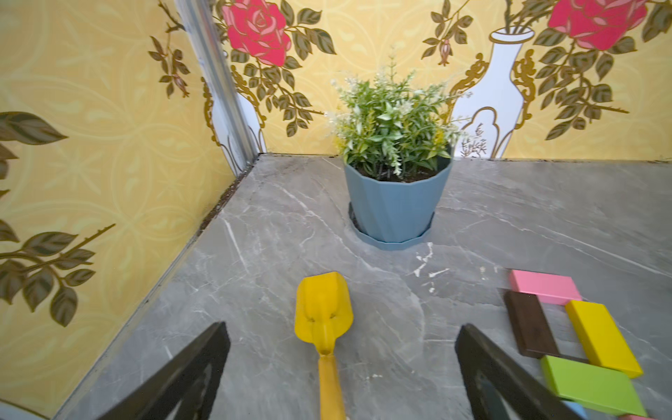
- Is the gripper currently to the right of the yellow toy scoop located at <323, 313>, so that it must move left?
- yes
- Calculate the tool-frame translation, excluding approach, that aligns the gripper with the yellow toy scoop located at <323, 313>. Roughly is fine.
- It's 1 inch to the left and 5 inches down.
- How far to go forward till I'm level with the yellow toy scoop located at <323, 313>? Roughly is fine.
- About 5 inches, forward only.
